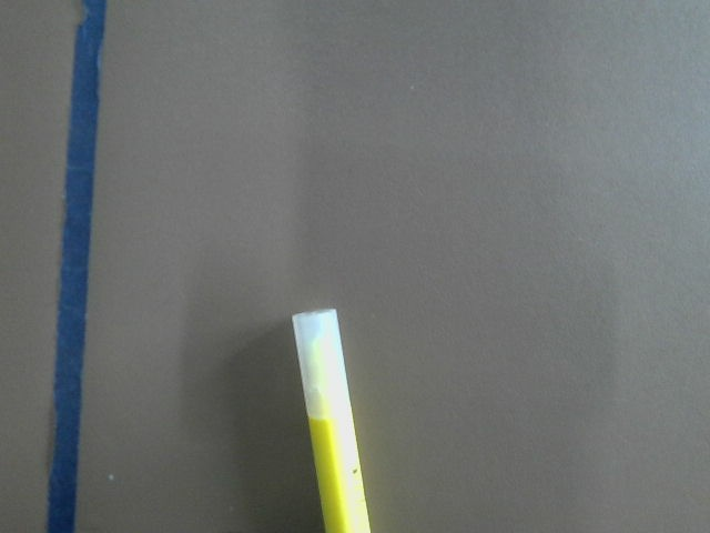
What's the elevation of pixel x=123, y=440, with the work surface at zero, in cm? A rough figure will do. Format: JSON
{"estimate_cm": 0}
